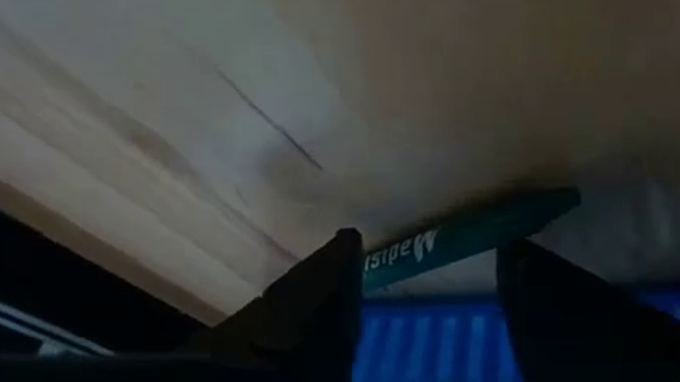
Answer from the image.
[request] Taking the green crayon at pixel 479,228 as the reference, how far behind it is the point at 201,305 in depth? Give it in centimetres. Round it.
[reply] 6
[request] What depth does the camera see the point at 328,97 at? Give it in centimetres. Round it.
[reply] 7
[request] Say the depth of the point at 341,142. Give it in centimetres. Round it.
[reply] 8
[request] depth of the point at 582,148
Give it in centimetres. Round it.
[reply] 7
[request] What is the distance between the camera and the point at 335,198? Give it in centimetres. Round it.
[reply] 9
[request] What's the camera's distance to the point at 441,209? Give it in centimetres. Round it.
[reply] 9
